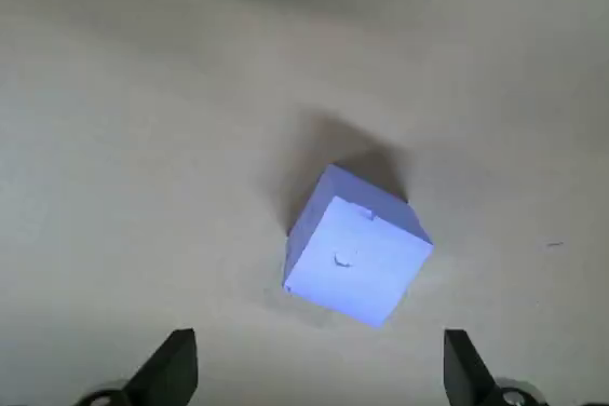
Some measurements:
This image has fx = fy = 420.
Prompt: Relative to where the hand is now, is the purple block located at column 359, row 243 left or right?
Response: right

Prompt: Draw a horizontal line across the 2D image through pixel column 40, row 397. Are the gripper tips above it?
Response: yes

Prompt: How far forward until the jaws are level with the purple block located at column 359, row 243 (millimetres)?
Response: 61 mm

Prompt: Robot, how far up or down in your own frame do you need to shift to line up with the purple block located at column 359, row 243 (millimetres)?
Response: up: 18 mm

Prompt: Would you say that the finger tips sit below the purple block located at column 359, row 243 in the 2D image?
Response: yes

